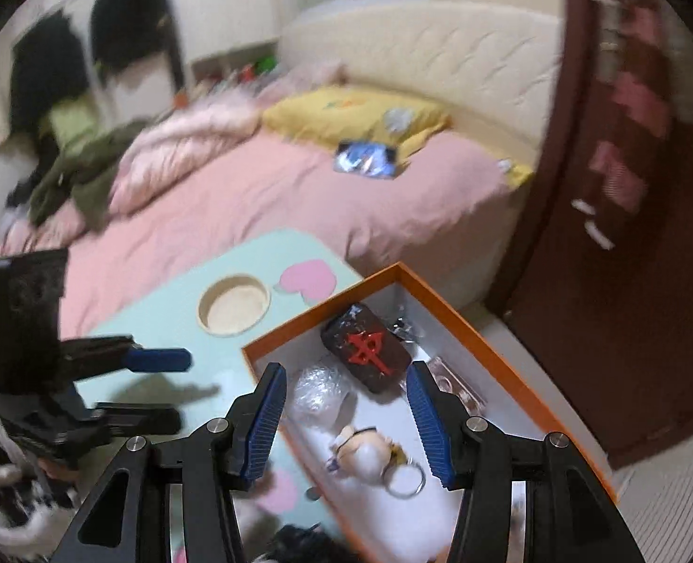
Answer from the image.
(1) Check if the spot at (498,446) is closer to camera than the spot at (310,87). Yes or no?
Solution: yes
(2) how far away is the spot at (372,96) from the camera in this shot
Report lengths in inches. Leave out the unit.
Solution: 30.3
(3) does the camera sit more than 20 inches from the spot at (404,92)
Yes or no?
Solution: yes
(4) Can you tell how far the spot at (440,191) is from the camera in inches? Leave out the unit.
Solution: 21.7
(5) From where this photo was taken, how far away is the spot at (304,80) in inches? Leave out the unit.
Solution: 45.9
